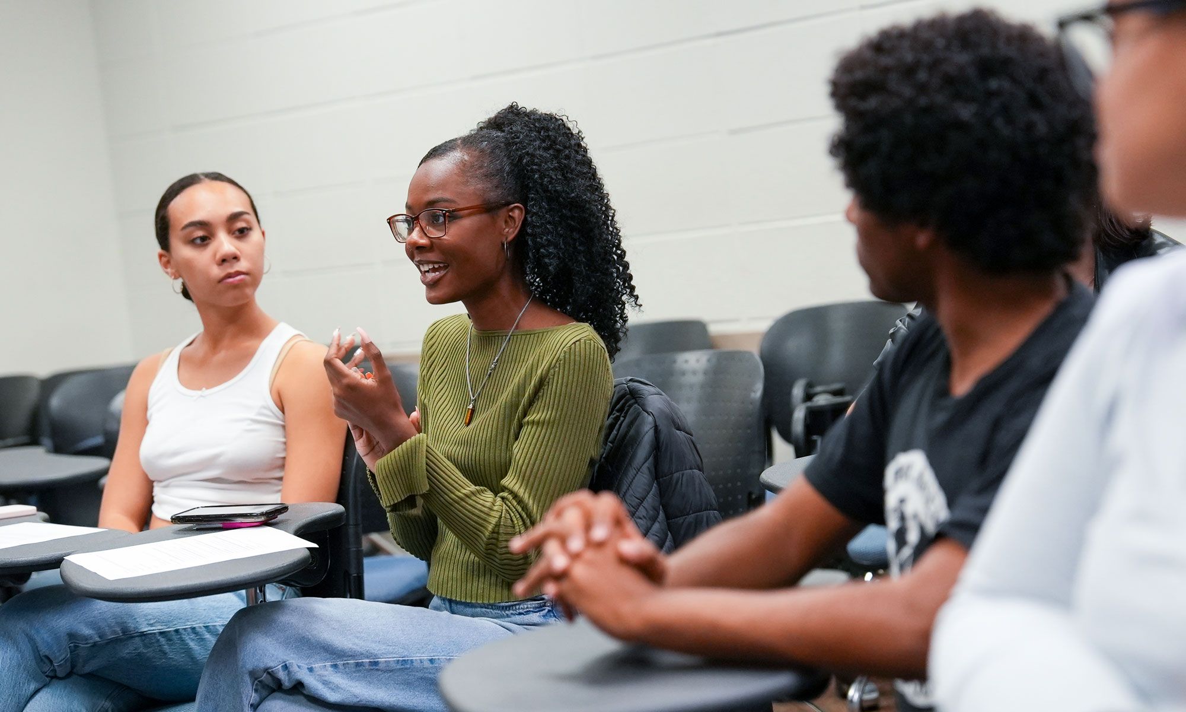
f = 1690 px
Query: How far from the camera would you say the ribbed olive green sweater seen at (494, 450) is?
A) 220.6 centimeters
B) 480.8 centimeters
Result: A
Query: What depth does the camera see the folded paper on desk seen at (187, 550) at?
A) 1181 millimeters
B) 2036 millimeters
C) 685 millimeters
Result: B
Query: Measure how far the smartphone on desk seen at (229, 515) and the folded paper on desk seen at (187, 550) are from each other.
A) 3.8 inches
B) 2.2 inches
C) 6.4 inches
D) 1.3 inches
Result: C
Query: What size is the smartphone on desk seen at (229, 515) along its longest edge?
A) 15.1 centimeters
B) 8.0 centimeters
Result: A
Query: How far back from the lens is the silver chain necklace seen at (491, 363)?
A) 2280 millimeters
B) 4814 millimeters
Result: A
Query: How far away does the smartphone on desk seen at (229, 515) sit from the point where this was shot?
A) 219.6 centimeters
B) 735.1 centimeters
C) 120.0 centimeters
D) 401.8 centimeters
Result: A
